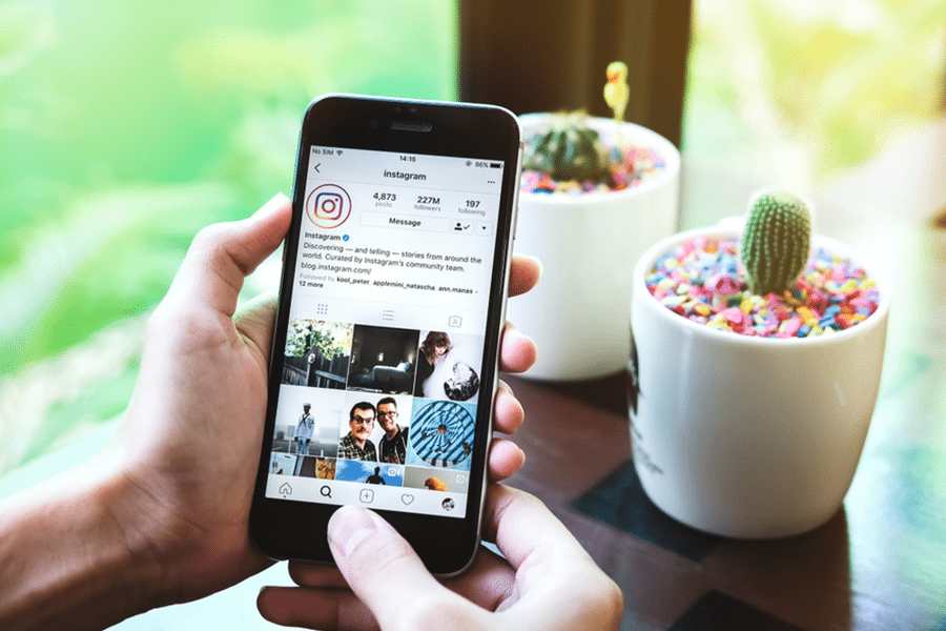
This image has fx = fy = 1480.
1. Depth estimate for the black smartphone at pixel 389,326, please.
approximately 46.2 cm
2. Depth estimate for the white ceramic pot at pixel 748,413, please.
approximately 45.6 cm
3. Depth estimate for point 345,406, please.
approximately 45.9 cm
4. Depth estimate for point 455,290, please.
approximately 46.2 cm
